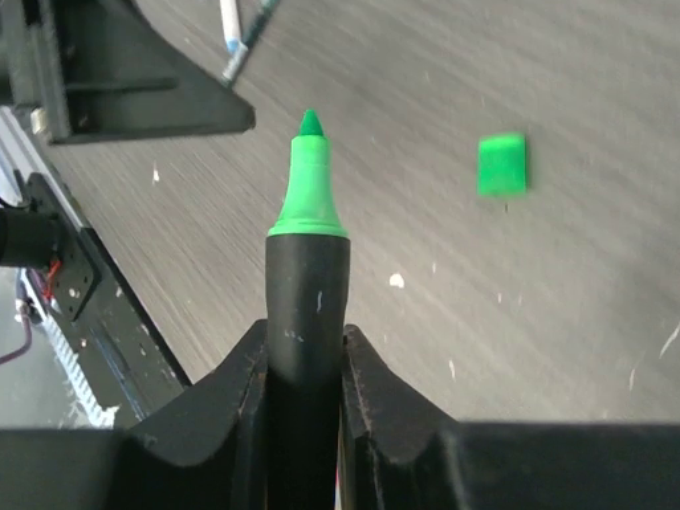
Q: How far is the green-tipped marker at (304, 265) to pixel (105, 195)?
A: 537 mm.
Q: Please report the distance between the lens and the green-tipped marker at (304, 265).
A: 106 mm.
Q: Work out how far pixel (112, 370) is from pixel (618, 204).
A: 459 mm.
